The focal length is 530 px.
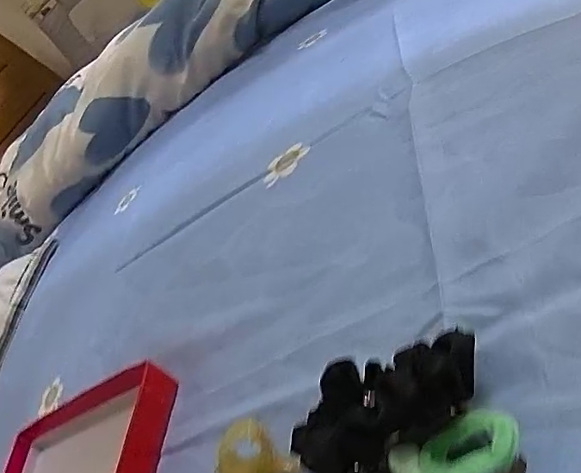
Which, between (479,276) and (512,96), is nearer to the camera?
(479,276)

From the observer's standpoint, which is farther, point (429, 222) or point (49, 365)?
point (49, 365)

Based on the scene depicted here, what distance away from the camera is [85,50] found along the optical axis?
171.0cm

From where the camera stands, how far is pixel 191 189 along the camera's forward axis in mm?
571

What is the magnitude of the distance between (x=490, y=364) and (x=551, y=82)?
0.208 metres

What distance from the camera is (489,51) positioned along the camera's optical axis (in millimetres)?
381

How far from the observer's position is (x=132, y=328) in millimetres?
447

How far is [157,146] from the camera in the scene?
0.828m

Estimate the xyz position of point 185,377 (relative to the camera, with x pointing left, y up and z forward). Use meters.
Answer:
(0.071, -0.090, 0.337)

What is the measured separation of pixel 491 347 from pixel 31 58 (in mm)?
1902

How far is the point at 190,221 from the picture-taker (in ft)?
1.691

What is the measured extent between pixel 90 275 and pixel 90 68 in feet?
2.048

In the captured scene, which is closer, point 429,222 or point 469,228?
point 469,228

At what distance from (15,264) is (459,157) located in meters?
0.814

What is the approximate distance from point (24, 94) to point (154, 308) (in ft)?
4.821

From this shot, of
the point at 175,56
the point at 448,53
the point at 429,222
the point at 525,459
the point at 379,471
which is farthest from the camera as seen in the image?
the point at 175,56

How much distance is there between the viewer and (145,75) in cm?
86.7

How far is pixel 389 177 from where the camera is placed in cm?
33.7

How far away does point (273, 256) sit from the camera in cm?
36.4

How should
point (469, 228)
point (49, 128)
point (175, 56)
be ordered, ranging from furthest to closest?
point (49, 128) > point (175, 56) > point (469, 228)

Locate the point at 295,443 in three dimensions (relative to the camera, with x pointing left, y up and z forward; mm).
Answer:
(-1, -84, 206)

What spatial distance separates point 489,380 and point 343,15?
25.03 inches

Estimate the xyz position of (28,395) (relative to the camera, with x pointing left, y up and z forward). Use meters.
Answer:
(0.308, -0.159, 0.543)
